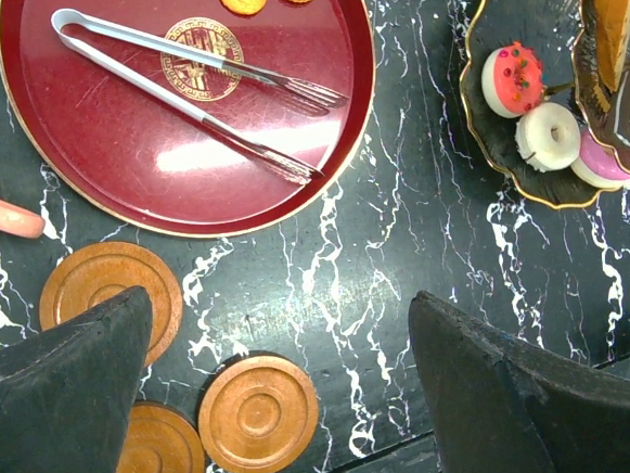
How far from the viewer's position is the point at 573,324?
0.551 m

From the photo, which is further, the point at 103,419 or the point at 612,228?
the point at 612,228

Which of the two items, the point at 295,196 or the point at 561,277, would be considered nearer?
the point at 295,196

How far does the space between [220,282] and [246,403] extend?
0.110 meters

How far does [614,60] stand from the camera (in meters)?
0.348

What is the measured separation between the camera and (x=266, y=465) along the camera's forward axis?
1.360 feet

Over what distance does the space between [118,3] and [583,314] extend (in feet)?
1.889

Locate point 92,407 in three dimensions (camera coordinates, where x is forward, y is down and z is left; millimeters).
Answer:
(101, 38, 49)

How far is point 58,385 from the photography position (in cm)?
8.5

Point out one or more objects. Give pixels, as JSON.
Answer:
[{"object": "saucers", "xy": [111, 286]}]

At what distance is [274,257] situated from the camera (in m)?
0.424

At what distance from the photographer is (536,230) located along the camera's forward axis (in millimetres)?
528

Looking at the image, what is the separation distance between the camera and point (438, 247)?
0.484 meters

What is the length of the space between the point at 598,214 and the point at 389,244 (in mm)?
272

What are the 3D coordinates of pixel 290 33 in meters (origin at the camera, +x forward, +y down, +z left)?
(0.419, -0.182, 0.023)

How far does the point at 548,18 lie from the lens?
1.633 feet

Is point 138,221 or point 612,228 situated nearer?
point 138,221

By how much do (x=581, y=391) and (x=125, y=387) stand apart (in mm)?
105
